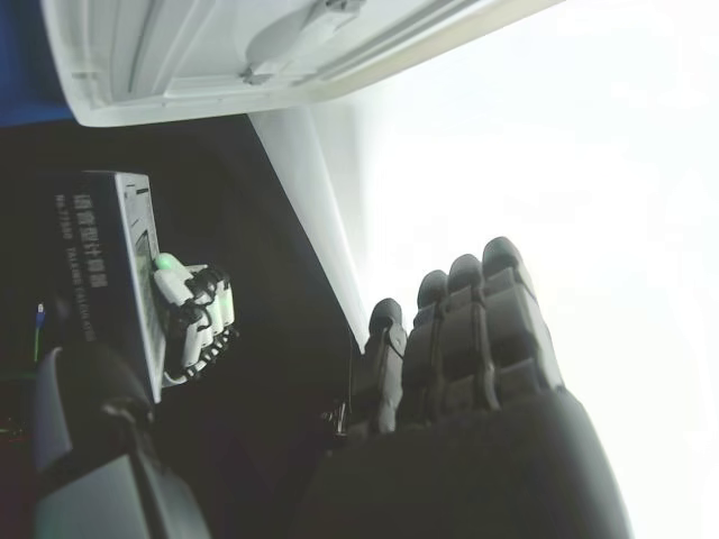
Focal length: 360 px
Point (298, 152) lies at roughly 0.45 m from the camera.
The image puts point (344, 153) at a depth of 0.43 m.
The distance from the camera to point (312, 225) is 0.49 m.
